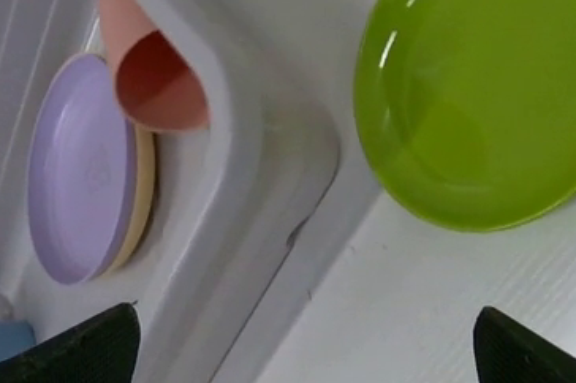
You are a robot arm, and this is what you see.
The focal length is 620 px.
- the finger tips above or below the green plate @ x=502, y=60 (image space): below
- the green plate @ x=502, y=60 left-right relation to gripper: right
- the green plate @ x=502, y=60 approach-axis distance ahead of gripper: 17.2 centimetres
